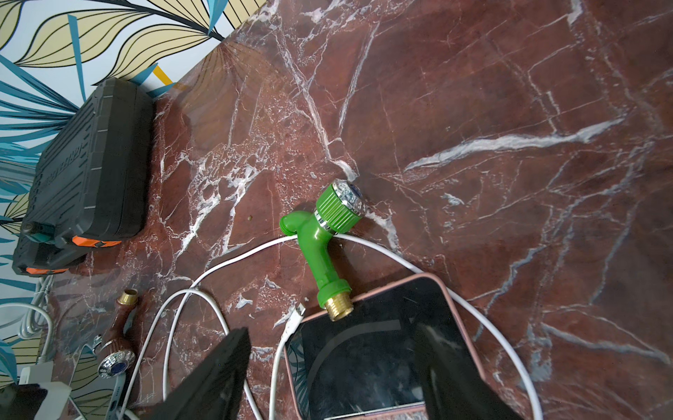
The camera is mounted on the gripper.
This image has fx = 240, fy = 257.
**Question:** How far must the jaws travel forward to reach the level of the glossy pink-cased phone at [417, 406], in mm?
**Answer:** 25 millimetres more.

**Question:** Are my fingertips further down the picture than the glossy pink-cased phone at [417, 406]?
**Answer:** No.

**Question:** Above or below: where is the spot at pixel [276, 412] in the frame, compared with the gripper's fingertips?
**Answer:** In the frame, the spot at pixel [276, 412] is below the gripper's fingertips.

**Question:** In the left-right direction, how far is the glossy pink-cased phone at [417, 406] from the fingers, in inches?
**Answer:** My estimate is 2.3 inches to the right.

